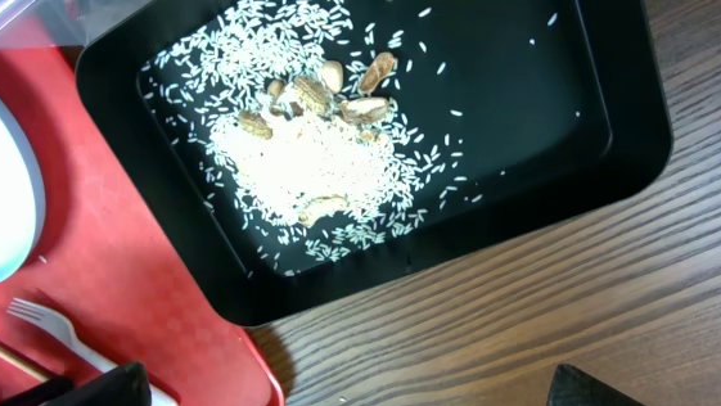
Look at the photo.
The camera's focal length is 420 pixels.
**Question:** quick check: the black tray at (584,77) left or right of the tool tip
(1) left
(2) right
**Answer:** (2)

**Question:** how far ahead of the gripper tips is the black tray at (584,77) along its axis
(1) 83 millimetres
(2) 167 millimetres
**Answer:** (2)

